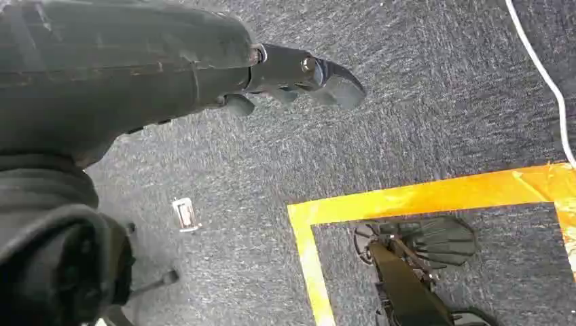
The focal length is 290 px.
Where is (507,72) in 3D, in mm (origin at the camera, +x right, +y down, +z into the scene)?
(366, -157, 490)

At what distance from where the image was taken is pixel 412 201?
0.604m

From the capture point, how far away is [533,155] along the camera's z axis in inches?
19.09

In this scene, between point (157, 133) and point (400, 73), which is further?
point (157, 133)

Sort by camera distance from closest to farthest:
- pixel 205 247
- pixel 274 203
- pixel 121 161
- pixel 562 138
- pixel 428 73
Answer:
1. pixel 562 138
2. pixel 428 73
3. pixel 274 203
4. pixel 205 247
5. pixel 121 161

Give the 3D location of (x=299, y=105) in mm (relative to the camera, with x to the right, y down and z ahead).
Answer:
(16, -146, 721)

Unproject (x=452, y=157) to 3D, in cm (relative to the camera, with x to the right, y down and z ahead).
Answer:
(30.5, -1.2, 55.2)

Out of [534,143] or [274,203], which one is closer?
[534,143]

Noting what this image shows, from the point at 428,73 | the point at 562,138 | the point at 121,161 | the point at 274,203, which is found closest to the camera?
the point at 562,138

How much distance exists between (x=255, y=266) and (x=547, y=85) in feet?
2.642

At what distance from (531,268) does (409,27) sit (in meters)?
0.492

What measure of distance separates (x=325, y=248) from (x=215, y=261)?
1.439 feet

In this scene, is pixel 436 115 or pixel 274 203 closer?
pixel 436 115

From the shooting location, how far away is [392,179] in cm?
62.2

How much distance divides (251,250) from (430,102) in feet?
2.100

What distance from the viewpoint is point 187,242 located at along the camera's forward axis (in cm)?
105.4

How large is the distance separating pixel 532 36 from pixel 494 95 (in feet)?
0.334

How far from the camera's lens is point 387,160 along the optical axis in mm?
623

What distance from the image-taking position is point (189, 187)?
1001mm

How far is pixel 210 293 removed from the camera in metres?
1.028

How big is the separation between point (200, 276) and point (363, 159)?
750 millimetres

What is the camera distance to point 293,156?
0.754m

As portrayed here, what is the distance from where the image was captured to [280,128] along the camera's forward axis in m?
0.762
